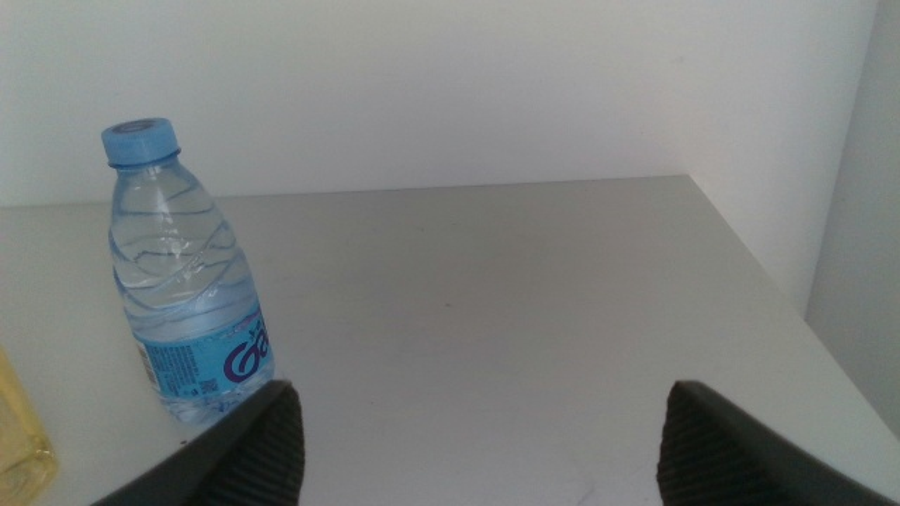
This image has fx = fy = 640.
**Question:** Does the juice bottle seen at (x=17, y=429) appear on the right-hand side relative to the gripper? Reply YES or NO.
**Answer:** NO

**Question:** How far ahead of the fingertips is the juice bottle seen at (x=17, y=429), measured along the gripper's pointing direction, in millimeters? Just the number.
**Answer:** 174

